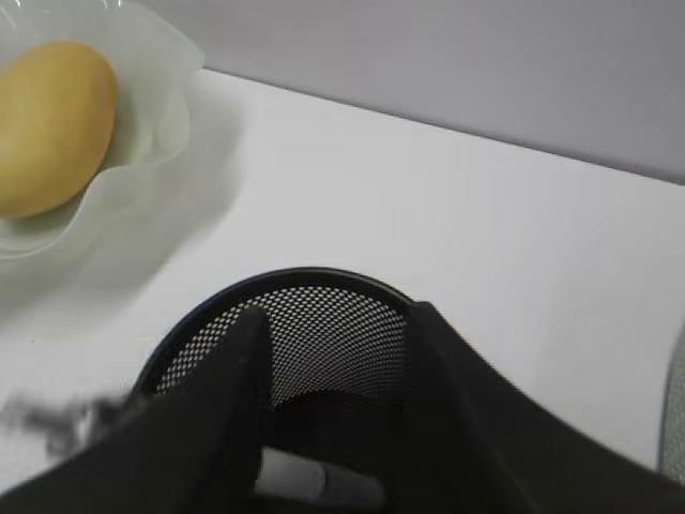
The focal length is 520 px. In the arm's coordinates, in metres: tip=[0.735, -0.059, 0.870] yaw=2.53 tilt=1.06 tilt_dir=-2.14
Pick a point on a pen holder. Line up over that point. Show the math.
Pen holder: pixel (321, 311)
Going straight down, the gripper lands at: (353, 446)
Gap right in the image ≈ -0.008 m
Gap up in the image ≈ 0.026 m
Image right, in the arm's axes = (cos(yaw), sin(yaw)) = (cos(2.53), sin(2.53)) = (-0.819, 0.574)
Image up, in the arm's axes = (-sin(yaw), cos(yaw)) = (-0.574, -0.819)
Move = gap right × image right + gap up × image up = -0.008 × (-0.819, 0.574) + 0.026 × (-0.574, -0.819) = (-0.008, -0.026) m
New position = tip + move = (0.735, -0.059) + (-0.008, -0.026) = (0.727, -0.085) m
Length of the move = √((-0.008)² + (-0.026)²) = 0.027 m
Lined up already (within 0.02 m)? 0.027 ≥ 0.02, so no
